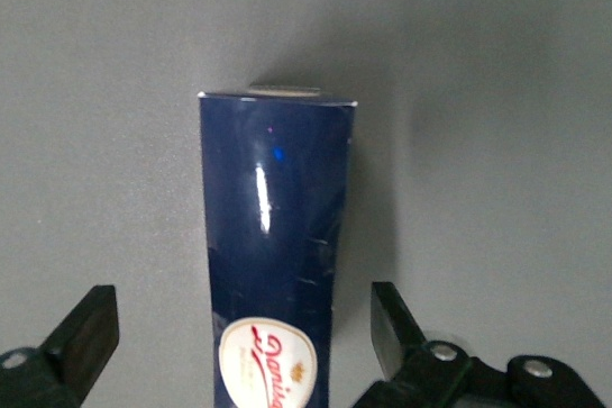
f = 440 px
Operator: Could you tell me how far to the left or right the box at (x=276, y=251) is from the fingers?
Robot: 1.3 cm right
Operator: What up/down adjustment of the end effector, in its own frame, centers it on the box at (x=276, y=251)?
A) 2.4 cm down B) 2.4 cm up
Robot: B
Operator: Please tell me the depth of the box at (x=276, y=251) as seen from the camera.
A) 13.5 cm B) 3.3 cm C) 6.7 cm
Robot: A
